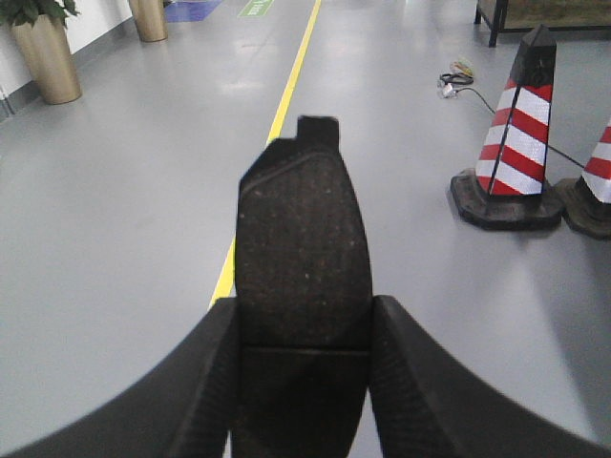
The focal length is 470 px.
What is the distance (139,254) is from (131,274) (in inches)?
4.33

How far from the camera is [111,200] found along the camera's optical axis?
206.6cm

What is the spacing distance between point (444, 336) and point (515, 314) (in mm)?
241

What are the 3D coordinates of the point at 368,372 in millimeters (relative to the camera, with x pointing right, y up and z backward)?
(16, -41, -122)

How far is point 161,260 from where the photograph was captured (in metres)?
1.718

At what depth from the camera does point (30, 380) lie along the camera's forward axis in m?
1.330

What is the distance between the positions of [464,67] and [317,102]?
0.950m

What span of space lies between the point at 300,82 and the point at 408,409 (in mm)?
3150

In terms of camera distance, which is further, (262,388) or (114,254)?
(114,254)

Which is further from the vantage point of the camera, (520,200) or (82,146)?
(82,146)

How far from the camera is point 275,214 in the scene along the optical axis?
0.408ft

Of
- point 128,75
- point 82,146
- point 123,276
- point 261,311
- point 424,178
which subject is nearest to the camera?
point 261,311

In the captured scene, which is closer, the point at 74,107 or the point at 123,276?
the point at 123,276

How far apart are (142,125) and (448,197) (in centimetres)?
175.5

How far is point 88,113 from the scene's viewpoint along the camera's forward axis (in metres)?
2.920

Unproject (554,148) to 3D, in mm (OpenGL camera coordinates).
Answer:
(1164, 310, -2212)

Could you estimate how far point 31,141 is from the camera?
2.640m

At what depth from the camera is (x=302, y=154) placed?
0.127 m

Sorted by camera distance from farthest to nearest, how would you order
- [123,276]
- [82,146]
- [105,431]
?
[82,146]
[123,276]
[105,431]

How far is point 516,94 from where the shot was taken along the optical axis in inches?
62.51

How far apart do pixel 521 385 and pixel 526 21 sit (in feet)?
9.498

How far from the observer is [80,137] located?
103.43 inches

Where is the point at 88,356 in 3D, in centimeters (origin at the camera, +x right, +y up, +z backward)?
(-62.8, -41.3, -138.4)
